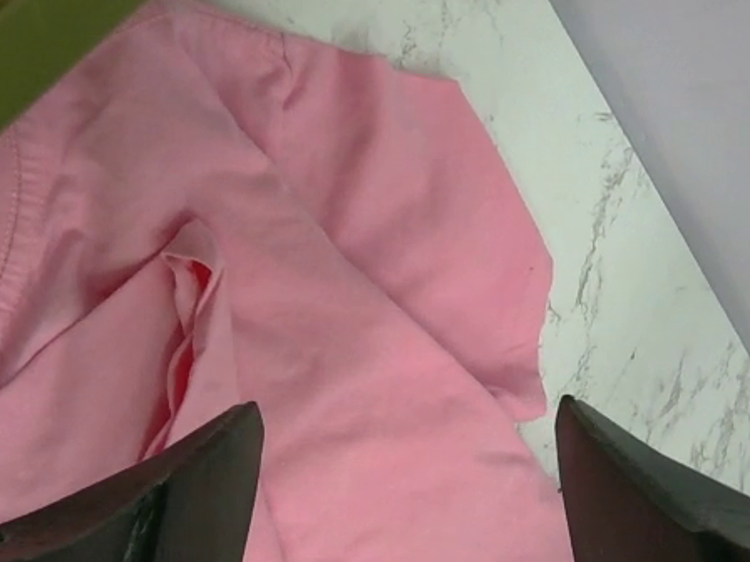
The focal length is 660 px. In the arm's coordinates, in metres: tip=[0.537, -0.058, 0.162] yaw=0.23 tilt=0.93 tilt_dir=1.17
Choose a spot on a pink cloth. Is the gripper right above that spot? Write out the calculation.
Pink cloth: pixel (238, 213)
Going straight down, the gripper lands at: (201, 342)
Offset right in the image ≈ 0.017 m
Offset up in the image ≈ 0.048 m
Image right, in the arm's axes = (cos(yaw), sin(yaw)) = (cos(0.23), sin(0.23)) = (0.974, 0.228)
Image up, in the arm's axes = (-sin(yaw), cos(yaw)) = (-0.228, 0.974)
Move = offset right * image right + offset up * image up = 0.017 * (0.974, 0.228) + 0.048 * (-0.228, 0.974) = (0.006, 0.051) m
New position = tip + move = (0.537, -0.058) + (0.006, 0.051) = (0.543, -0.007) m
Distance to move = sqrt(0.006^2 + 0.051^2) = 0.051 m
Lined up (within 0.02 m)? 0.051 >= 0.02, so no
